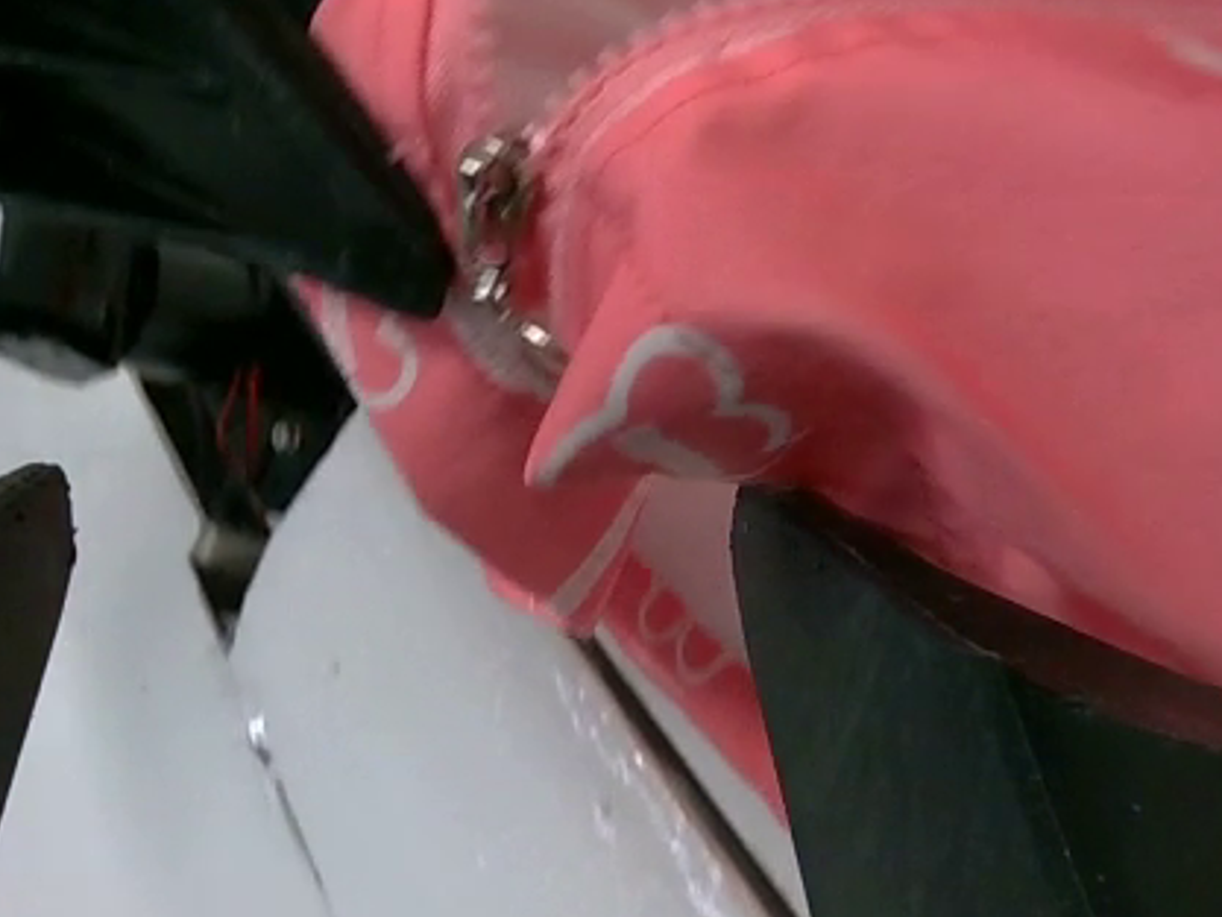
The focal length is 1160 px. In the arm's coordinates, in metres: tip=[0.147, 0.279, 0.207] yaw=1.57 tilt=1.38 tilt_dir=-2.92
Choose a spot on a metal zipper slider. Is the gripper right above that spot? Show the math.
Metal zipper slider: pixel (490, 174)
Where the gripper would land: (426, 503)
Gap right in the image ≈ 0.037 m
Gap up in the image ≈ 0.023 m
Image right, in the arm's axes = (cos(yaw), sin(yaw)) = (cos(1.57), sin(1.57)) = (0.001, 1.000)
Image up, in the arm's axes = (-sin(yaw), cos(yaw)) = (-1.000, 0.001)
Move = gap right × image right + gap up × image up = 0.037 × (0.001, 1.000) + 0.023 × (-1.000, 0.001) = (-0.023, 0.037) m
New position = tip + move = (0.147, 0.279) + (-0.023, 0.037) = (0.124, 0.316) m
Length of the move = √((-0.023)² + 0.037²) = 0.044 m
Lined up (within 0.02 m)? 0.044 ≥ 0.02, so no
